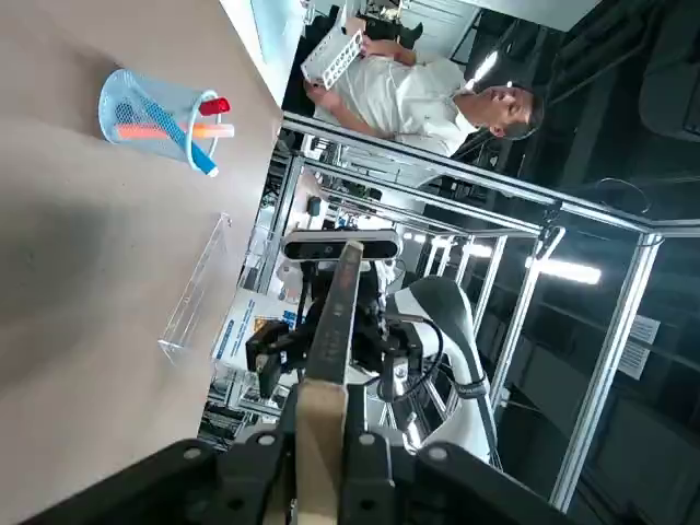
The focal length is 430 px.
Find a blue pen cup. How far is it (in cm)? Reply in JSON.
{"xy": [147, 114], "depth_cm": 45.7}
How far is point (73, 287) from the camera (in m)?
0.479
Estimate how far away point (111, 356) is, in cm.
61.3
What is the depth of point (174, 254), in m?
0.744
